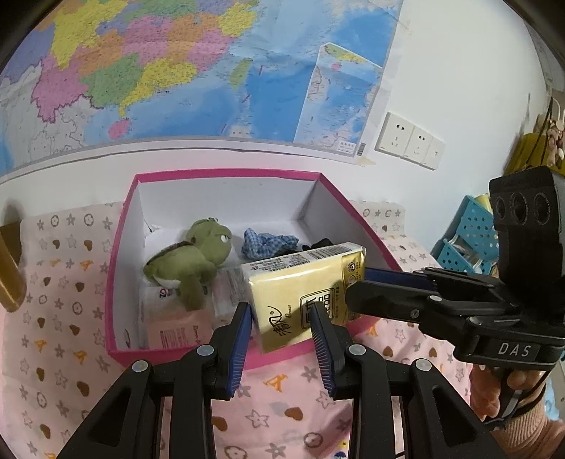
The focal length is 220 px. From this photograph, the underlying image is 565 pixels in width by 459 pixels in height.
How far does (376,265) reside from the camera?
0.262 m

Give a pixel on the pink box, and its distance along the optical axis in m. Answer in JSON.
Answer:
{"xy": [223, 175], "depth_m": 0.306}

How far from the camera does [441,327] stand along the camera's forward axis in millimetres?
76

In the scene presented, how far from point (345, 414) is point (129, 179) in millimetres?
432

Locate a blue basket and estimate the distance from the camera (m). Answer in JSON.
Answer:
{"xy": [466, 235], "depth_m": 0.647}

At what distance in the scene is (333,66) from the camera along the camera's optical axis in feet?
0.902

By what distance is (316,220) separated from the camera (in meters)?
0.383

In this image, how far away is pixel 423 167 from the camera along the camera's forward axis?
471 millimetres

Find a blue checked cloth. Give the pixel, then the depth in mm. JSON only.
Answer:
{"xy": [270, 242], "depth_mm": 294}

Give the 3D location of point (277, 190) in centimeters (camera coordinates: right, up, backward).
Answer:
(-0.8, 6.3, -35.8)

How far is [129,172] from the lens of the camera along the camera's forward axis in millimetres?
277

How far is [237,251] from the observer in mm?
327

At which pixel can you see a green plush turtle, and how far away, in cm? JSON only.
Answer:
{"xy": [191, 261], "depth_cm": 22.7}

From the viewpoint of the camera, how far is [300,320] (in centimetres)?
11.4

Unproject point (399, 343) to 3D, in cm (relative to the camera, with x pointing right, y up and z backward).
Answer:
(17.1, -16.1, -25.9)

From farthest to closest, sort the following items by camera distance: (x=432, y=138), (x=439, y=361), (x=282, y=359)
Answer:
(x=432, y=138), (x=439, y=361), (x=282, y=359)

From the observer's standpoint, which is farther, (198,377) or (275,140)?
(275,140)

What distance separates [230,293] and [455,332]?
8.61 inches

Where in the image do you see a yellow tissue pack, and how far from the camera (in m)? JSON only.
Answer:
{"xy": [307, 286], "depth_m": 0.114}

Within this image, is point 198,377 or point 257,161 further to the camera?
point 257,161

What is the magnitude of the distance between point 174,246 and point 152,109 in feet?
0.644

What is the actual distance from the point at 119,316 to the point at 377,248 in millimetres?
286
